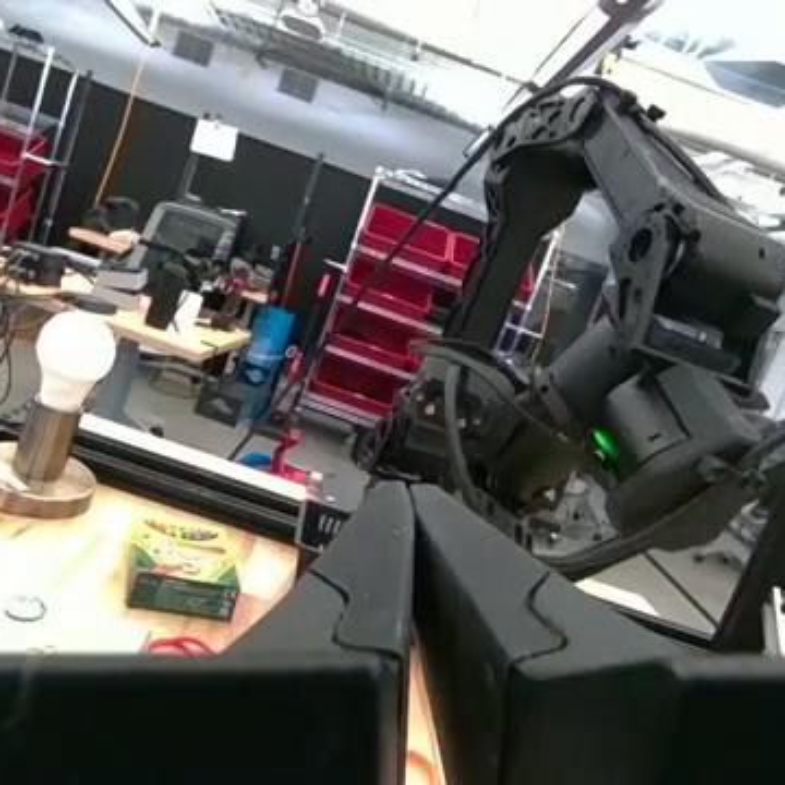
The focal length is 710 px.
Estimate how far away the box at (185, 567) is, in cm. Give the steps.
Actual size ~ 7.3 cm
Edge pixels: (130, 560), (236, 575)
Apparent size = sqrt((236 - 130)**2 + (575 - 560)**2) = 107 px
Distance from the camera = focal length * actual size / apparent size = 710 * 7.3 / 107 = 48.4 cm
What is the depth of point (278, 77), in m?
4.441
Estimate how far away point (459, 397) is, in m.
0.430
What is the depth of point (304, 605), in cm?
6.8
